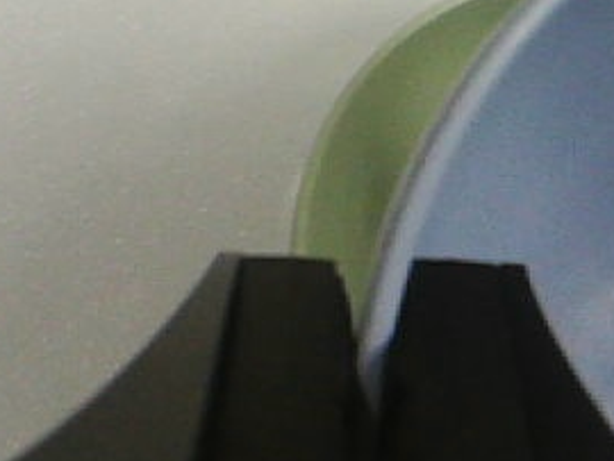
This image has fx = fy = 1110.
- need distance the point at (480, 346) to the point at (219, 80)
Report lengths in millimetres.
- Best guess: 219 mm.
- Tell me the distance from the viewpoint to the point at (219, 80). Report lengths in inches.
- Estimated at 12.2 in.
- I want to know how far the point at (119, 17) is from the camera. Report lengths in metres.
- Roughly 0.309 m.
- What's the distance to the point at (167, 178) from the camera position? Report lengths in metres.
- That's 0.306 m.
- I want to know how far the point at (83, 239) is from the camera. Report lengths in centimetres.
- The depth is 30.4 cm.
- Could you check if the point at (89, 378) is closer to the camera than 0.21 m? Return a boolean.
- false
